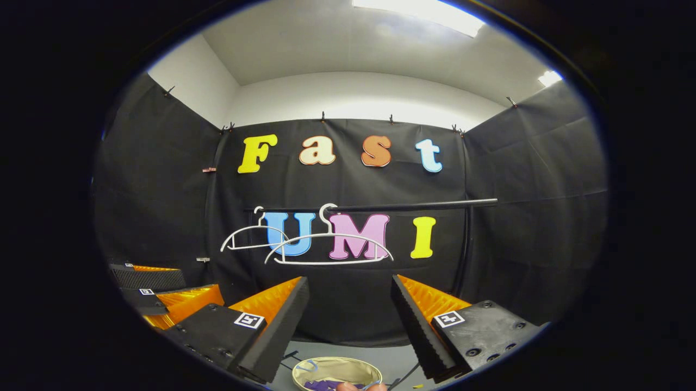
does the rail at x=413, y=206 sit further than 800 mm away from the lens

No

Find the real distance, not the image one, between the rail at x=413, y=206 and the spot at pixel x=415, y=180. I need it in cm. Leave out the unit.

74.9

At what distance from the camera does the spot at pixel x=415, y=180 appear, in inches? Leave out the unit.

41.0

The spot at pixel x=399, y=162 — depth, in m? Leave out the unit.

1.056

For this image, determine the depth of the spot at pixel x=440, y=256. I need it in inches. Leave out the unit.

37.7

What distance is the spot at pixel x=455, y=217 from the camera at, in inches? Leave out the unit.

39.6

